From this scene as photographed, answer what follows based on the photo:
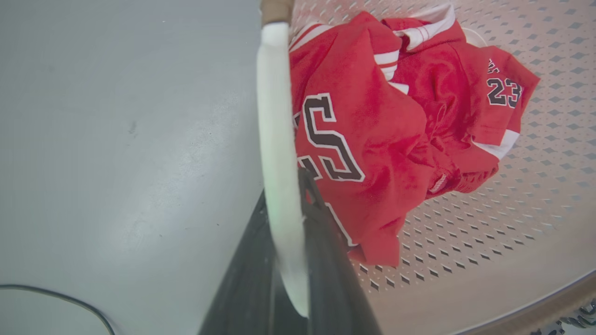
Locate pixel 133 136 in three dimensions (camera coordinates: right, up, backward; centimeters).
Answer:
(-25.1, 3.8, -34.3)

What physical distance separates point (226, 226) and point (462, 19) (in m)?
0.44

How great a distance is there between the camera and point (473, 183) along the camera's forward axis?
254 mm

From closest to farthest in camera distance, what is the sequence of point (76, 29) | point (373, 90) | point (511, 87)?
point (373, 90)
point (511, 87)
point (76, 29)

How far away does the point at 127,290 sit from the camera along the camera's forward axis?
0.38 m

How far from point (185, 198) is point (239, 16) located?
294 mm

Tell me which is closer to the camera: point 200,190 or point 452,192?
point 452,192

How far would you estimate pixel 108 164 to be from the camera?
0.35 m

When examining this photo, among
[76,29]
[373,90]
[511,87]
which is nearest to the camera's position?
[373,90]

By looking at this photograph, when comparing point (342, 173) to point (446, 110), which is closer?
point (342, 173)

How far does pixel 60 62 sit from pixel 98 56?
0.187 feet

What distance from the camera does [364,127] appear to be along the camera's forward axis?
0.17m

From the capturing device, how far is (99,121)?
1.093ft

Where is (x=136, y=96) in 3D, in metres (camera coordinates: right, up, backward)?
(-0.241, 0.098, -0.334)

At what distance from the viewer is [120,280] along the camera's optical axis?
1.235ft

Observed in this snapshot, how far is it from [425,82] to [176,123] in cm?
33.9

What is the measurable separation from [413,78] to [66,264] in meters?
0.59

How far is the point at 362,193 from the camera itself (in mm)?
173

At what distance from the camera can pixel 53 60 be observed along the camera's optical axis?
1.005ft

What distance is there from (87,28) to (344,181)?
413mm

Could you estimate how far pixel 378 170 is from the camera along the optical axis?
0.17 meters

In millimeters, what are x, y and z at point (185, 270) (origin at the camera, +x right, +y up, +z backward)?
(-193, -189, -388)

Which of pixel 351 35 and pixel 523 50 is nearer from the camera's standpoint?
pixel 351 35
